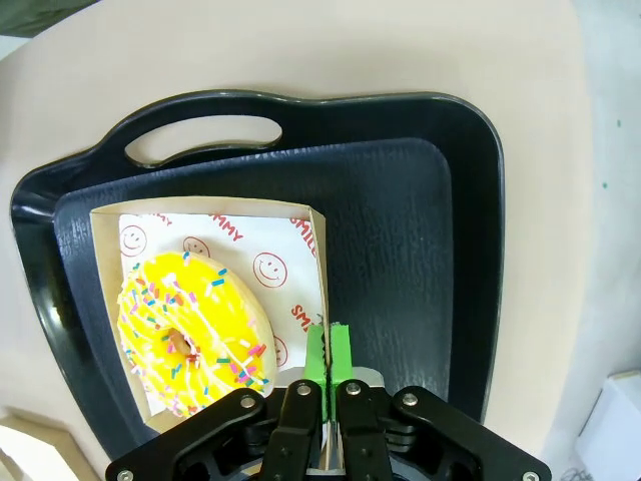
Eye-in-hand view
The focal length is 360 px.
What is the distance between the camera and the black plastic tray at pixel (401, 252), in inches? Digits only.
7.5

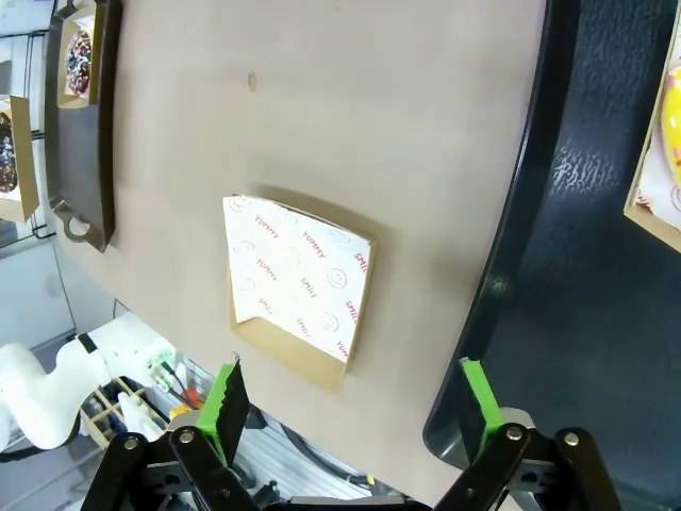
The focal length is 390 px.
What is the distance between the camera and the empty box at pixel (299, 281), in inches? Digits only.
12.9

